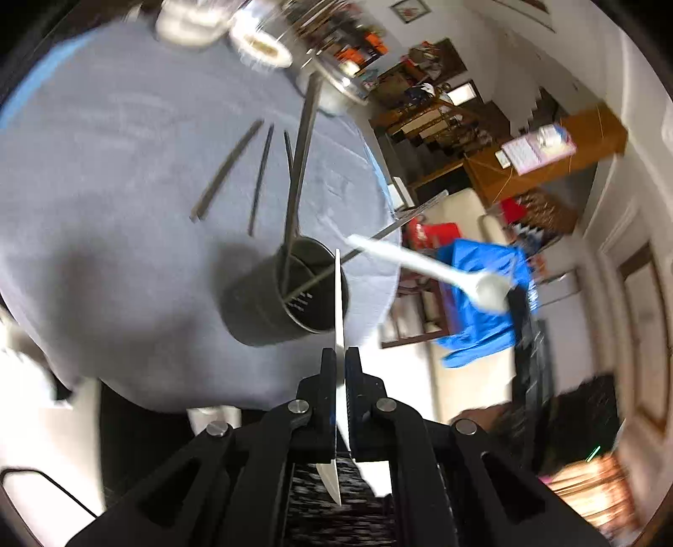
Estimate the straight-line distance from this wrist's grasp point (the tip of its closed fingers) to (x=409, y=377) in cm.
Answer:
164.8

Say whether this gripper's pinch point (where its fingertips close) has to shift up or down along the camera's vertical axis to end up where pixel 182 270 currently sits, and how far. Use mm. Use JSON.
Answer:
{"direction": "up", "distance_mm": 52}

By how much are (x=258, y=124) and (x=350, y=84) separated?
0.983 ft

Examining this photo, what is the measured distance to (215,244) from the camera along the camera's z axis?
0.816 feet

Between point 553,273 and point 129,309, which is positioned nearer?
point 129,309

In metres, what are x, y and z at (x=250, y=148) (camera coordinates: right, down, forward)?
(-0.126, -0.207, 0.325)

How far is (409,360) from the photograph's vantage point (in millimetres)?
1655

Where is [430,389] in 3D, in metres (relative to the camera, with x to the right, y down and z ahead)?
(0.728, 0.770, 1.789)

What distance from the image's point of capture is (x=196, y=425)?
6.97 inches

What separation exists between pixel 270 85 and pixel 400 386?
1607 millimetres

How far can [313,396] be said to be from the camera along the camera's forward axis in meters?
0.087

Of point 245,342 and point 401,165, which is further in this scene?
point 401,165

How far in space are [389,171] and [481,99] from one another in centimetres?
425.7

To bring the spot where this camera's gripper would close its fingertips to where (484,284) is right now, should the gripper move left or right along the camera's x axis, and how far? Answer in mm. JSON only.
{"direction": "right", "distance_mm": 104}

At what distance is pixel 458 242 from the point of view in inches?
53.09

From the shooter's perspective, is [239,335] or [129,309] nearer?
[129,309]

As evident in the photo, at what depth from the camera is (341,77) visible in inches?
17.99

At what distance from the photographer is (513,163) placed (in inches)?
64.74

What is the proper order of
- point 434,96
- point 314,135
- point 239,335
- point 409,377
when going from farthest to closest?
point 434,96
point 409,377
point 314,135
point 239,335

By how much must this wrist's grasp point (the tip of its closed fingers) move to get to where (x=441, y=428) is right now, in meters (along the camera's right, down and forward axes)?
(0.033, 0.009, -0.063)

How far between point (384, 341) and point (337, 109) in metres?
1.236

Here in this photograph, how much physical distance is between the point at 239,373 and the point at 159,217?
0.174 meters

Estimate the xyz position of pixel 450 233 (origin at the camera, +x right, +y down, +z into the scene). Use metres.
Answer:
(0.850, -0.412, 1.759)

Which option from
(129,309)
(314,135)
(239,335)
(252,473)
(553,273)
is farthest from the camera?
(553,273)

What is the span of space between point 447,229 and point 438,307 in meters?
0.832

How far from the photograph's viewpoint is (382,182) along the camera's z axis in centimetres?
66.9

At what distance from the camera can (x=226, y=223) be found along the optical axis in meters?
0.267
